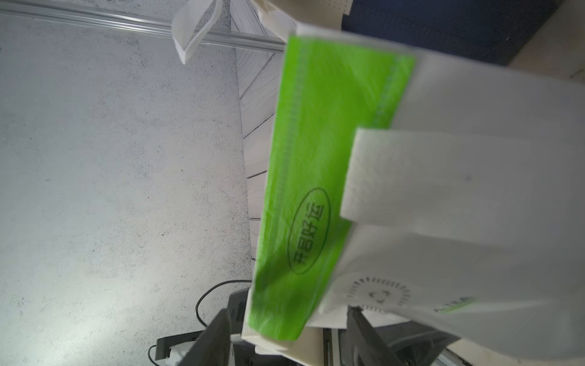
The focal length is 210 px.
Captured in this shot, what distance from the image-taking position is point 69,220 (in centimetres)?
51.9

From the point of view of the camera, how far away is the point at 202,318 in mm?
602

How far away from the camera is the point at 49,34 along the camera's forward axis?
1.764 feet

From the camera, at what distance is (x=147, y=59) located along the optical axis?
0.61m

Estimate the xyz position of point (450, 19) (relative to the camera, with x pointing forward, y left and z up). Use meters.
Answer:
(0.170, -0.123, 0.118)

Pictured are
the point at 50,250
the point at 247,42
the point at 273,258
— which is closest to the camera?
the point at 273,258

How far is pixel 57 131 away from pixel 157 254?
384 mm

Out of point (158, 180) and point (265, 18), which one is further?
point (158, 180)

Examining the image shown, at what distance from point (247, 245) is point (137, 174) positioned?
37.0cm

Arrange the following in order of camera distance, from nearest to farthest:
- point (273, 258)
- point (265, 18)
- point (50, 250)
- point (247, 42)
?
point (273, 258), point (265, 18), point (50, 250), point (247, 42)

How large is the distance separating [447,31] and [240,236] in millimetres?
629

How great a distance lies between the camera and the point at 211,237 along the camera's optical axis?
62.8 cm

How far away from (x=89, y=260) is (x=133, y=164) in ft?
0.85

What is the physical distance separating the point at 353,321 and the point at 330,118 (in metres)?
0.07

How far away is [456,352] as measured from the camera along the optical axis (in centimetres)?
26.1

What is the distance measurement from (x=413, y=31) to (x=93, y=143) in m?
0.73

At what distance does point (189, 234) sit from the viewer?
23.99 inches

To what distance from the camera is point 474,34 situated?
0.18m

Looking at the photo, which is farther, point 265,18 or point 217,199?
point 217,199

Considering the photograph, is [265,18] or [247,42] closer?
[265,18]

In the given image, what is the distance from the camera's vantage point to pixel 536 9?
0.17 meters

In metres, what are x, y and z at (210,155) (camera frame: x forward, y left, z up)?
(0.647, 0.255, 0.076)

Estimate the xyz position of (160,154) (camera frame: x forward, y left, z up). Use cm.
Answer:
(60.1, 38.4, 7.6)
